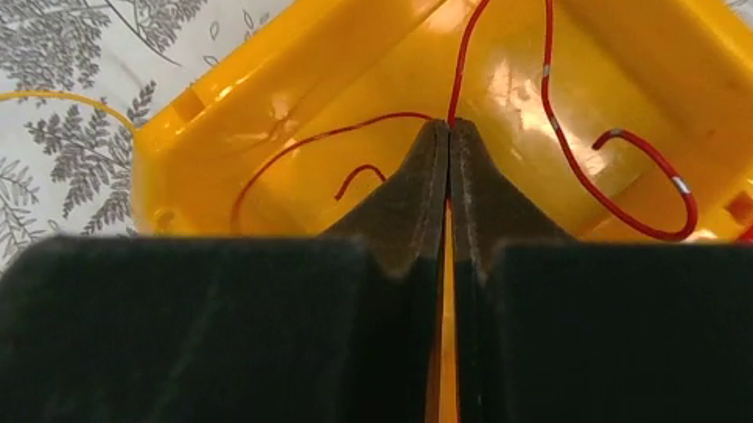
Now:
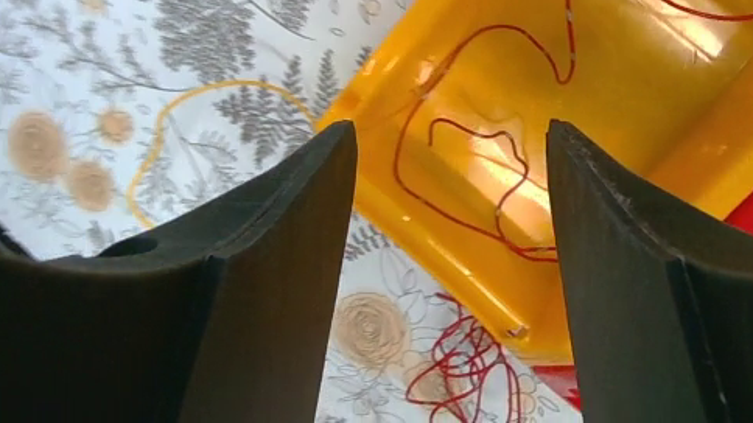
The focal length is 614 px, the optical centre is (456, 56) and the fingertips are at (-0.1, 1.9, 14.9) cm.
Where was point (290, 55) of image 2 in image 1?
[144, 78]
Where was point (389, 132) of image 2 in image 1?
[234, 174]
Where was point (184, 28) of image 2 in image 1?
[13, 23]
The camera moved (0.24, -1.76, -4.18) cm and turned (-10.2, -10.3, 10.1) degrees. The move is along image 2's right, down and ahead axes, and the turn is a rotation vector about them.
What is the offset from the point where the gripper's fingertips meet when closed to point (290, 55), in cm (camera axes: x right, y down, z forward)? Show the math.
In image 1: (144, 78)
Lens distortion: small
With the camera's turn undone = (144, 78) rotated by (10.2, 10.3, -10.1) degrees = (270, 12)
Shift in y = 12 - 55 = -43 px
Pixels from centre = 12 - 56 = -44 px
Depth = (focal length * move down - pixels from centre * move ahead) / shift = (614 * (-1.76) - (-44) * (-4.18)) / (-43) = (-1080.64 - 183.92) / (-43) = -1264.56 / (-43) = 29.4 cm
Right of the camera = (x - centre x) * depth / focal length = (290 - 456) * 29.4 / 614 = -7.9 cm
Down from the camera = (y - centre y) * depth / focal length = (55 - 56) * 29.4 / 614 = 0.0 cm
Offset = (right, down, depth) - fingertips = (-7.9, 0.0, 29.4) - (-0.1, 1.9, 14.9) = (-7.8, -1.9, 14.5) cm
Between the fingers? no
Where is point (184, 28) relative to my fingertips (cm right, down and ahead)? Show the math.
In image 1: (13, 23)
Lens distortion: small
With the camera's turn undone = (13, 23) rotated by (10.2, 10.3, -10.1) degrees = (150, -16)
Shift in y = -16 - 28 = -44 px
Pixels from centre = -16 - 56 = -72 px
Depth = (focal length * move down - pixels from centre * move ahead) / shift = (614 * (-1.76) - (-72) * (-4.18)) / (-44) = (-1080.64 - 300.96) / (-44) = -1381.6 / (-44) = 31.4 cm
Right of the camera = (x - centre x) * depth / focal length = (184 - 456) * 31.4 / 614 = -13.9 cm
Down from the camera = (y - centre y) * depth / focal length = (28 - 56) * 31.4 / 614 = -1.4 cm
Offset = (right, down, depth) - fingertips = (-13.9, -1.4, 31.4) - (-0.1, 1.9, 14.9) = (-13.8, -3.3, 16.5) cm
Between the fingers? no
